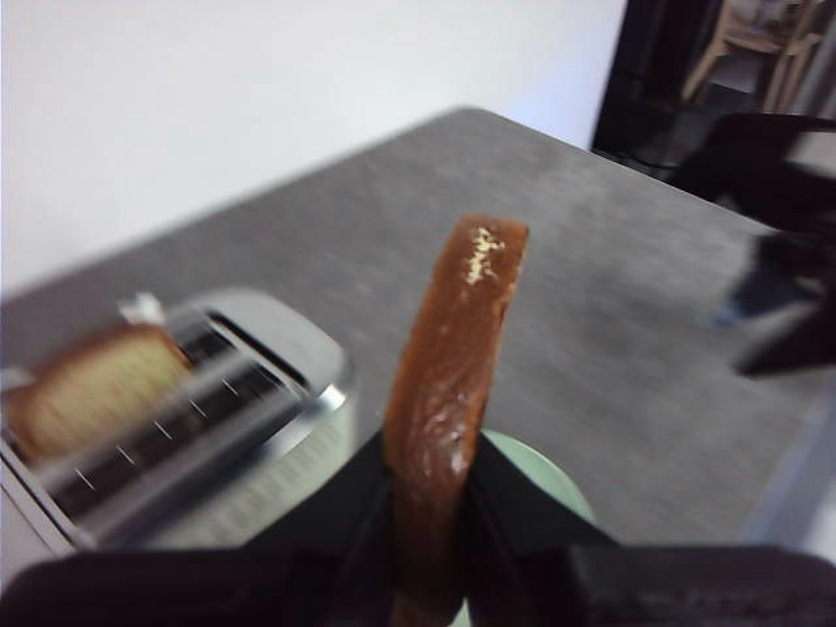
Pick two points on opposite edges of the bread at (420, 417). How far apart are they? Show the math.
True span ~ 1.6 cm
Endpoints: (386, 411), (480, 428)
Span in pixels = sqrt((480 - 386)**2 + (428 - 411)**2) = 96 px
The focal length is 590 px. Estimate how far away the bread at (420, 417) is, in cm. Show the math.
Distance from the camera = focal length * true span / span in pixels = 590 * 1.6 / 96 = 9.8 cm
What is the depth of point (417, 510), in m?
0.096
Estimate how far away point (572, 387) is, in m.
0.655
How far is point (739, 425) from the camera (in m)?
0.632
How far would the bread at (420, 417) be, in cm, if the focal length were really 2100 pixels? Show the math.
Distance from the camera = focal length * true span / span in pixels = 2100 * 1.6 / 96 = 35.0 cm
